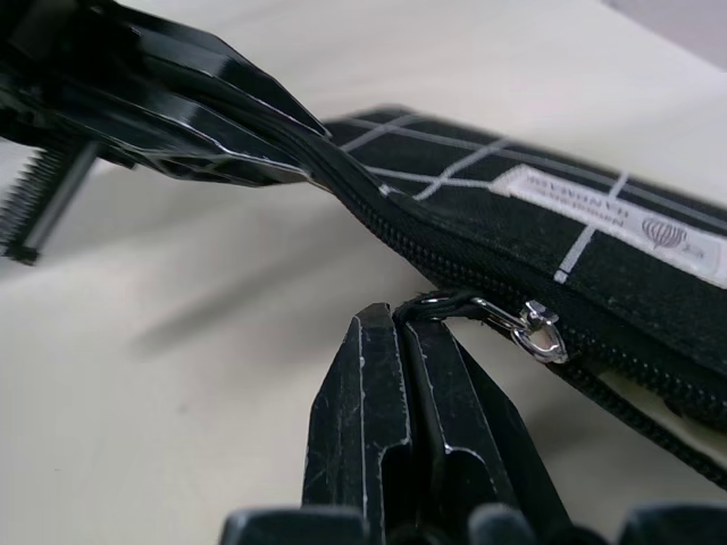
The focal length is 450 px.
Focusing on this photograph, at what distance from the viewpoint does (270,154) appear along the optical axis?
115 mm

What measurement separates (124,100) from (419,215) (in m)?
0.08

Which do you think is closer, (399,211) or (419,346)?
(419,346)

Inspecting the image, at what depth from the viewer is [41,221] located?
4.84 inches

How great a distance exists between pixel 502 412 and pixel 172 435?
0.12m

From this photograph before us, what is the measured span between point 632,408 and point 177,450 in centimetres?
12.6

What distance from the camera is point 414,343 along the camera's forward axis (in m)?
0.08

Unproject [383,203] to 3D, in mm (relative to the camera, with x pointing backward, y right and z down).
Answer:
(-103, 6, -16)

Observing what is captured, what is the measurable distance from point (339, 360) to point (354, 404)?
1.1 cm

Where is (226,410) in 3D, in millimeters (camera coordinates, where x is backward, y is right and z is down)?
(-146, -43, 45)

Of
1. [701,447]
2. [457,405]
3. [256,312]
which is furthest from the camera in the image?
[256,312]

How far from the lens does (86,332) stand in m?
0.17

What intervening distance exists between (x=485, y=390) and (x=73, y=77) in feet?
0.41

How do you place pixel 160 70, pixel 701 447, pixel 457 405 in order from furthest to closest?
pixel 160 70 → pixel 701 447 → pixel 457 405

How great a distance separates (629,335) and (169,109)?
114mm

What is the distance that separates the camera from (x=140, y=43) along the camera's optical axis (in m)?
0.11

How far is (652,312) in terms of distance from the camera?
8.2 centimetres

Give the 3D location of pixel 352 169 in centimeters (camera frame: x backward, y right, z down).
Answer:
(-10.6, -0.1, -2.4)

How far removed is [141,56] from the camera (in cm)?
11.4

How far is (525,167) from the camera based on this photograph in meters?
0.12

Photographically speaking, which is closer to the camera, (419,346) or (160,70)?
(419,346)

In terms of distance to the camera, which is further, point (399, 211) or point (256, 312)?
point (256, 312)

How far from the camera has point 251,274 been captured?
175 millimetres
